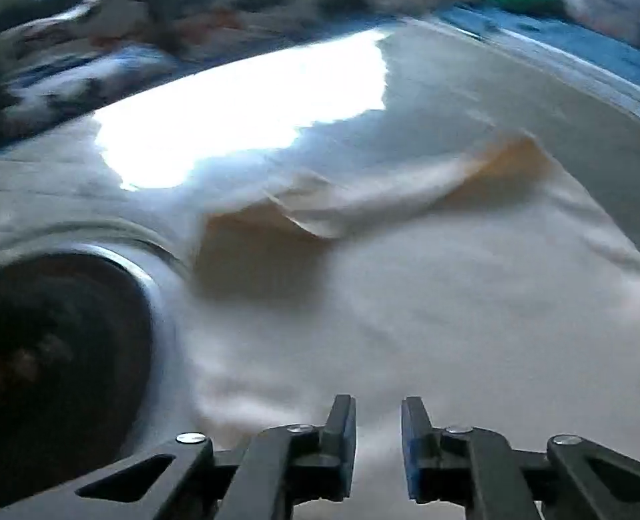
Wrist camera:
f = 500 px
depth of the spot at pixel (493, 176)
roughly 32.1 cm
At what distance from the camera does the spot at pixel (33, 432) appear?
roughly 21.3 cm
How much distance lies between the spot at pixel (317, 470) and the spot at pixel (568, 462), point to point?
roughly 5.3 cm
